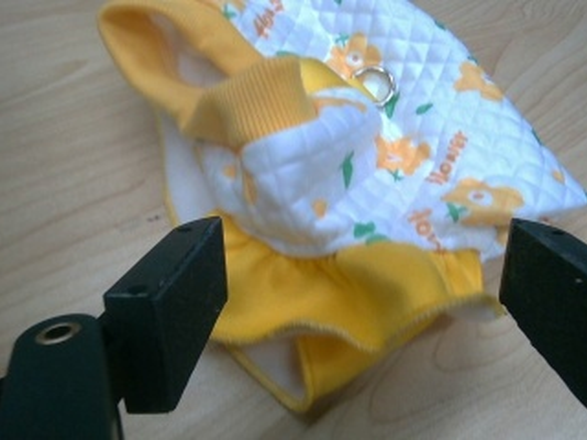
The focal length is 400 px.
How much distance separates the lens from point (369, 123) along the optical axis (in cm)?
14.0

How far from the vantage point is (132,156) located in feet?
0.610

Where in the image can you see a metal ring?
(380, 83)

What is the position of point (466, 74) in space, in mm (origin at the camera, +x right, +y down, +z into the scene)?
(80, -67, 177)

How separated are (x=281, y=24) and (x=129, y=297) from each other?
16.9 cm

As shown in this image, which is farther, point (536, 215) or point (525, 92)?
point (525, 92)

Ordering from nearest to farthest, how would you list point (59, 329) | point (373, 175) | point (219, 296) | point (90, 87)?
point (59, 329) < point (219, 296) < point (373, 175) < point (90, 87)

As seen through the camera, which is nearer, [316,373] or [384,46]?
[316,373]

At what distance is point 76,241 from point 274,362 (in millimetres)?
92

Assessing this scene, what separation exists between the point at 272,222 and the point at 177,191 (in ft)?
0.225

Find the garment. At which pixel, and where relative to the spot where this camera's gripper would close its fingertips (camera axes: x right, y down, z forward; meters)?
(413,138), offset (0.033, -0.043, 0.058)

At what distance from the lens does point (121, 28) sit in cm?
16.6

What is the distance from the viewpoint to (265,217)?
0.124 meters

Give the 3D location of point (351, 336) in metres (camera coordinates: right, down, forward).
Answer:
(0.016, 0.032, 0.108)

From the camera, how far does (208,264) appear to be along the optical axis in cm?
8.5

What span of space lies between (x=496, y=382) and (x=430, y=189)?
0.238 ft

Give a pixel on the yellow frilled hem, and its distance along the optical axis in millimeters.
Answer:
[351, 294], 120 millimeters

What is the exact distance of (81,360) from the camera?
0.058 m

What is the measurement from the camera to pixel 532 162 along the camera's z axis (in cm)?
14.8

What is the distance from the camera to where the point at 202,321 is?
8.2 cm
